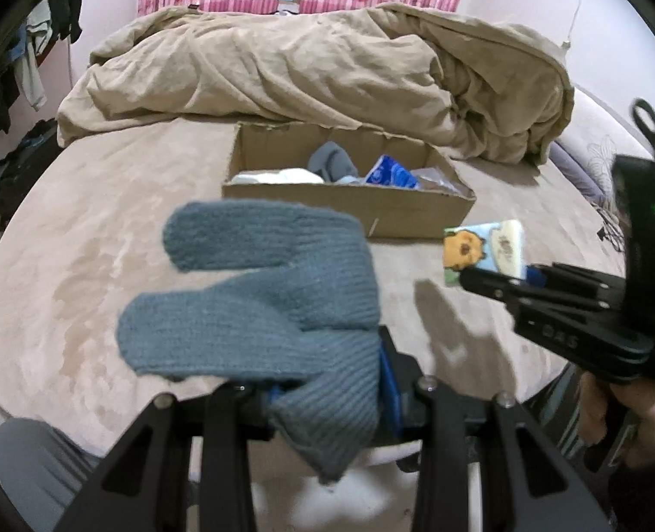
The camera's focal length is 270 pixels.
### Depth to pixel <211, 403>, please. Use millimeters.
approximately 67 millimeters

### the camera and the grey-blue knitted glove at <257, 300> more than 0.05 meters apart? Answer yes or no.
yes

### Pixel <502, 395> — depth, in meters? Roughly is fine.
approximately 0.07 meters

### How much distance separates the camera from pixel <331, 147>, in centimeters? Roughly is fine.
approximately 28 centimeters

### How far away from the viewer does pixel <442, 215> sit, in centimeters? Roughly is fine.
approximately 25 centimeters

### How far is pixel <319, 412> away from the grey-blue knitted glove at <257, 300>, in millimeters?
approximately 42 millimeters

